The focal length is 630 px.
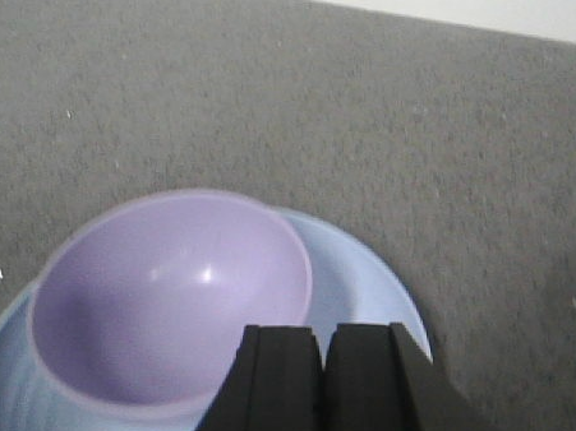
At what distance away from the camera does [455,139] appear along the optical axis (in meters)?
0.47

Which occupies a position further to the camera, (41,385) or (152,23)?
(152,23)

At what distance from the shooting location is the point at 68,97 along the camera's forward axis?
1.741 feet

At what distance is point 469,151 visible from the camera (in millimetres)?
459

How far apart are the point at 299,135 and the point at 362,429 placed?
40.6 centimetres

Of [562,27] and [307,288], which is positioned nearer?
[307,288]

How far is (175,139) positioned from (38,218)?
0.371ft

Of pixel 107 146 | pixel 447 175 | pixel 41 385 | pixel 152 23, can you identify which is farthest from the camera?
pixel 152 23

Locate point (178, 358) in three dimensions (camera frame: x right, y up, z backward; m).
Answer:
(-0.057, -0.076, -0.338)

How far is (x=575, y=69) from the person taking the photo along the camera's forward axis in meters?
0.52

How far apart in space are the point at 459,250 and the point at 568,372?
96 mm

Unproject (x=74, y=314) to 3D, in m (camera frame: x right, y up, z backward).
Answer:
(-0.107, -0.050, -0.326)

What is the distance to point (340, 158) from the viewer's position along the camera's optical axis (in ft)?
1.51

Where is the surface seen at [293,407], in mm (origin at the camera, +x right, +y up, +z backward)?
(1, -27, -88)

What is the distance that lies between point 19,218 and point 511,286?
1.050 ft

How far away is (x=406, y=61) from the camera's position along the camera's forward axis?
54.6 cm

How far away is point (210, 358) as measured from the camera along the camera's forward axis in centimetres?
33.6

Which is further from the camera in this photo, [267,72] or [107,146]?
[267,72]

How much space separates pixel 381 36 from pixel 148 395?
394mm

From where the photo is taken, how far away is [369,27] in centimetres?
59.0

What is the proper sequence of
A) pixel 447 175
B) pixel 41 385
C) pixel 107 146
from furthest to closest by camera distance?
pixel 107 146 → pixel 447 175 → pixel 41 385

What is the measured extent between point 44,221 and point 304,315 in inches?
8.87

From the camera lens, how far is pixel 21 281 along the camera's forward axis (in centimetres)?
39.6
